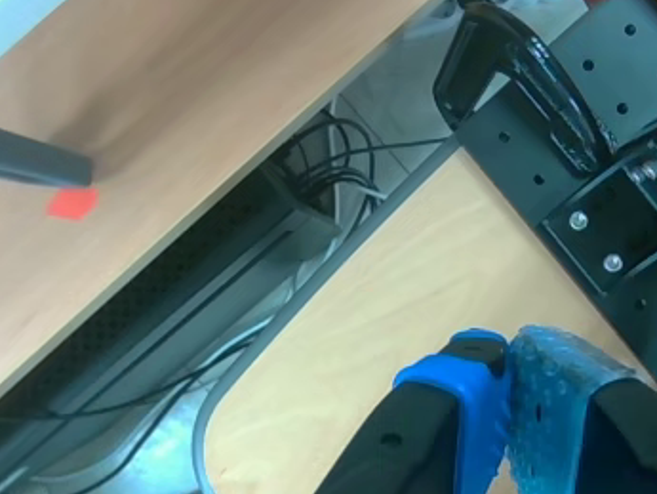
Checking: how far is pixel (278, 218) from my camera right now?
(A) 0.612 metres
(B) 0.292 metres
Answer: A
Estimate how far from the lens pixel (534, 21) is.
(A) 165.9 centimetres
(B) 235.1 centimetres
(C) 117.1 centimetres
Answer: C
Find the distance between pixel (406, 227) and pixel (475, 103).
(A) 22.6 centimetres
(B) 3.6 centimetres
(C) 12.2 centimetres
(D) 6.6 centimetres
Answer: C
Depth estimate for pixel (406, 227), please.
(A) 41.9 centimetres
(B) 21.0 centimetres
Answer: A
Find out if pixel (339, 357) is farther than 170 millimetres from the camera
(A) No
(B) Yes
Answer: B
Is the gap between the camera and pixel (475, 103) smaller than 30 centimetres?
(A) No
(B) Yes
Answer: A
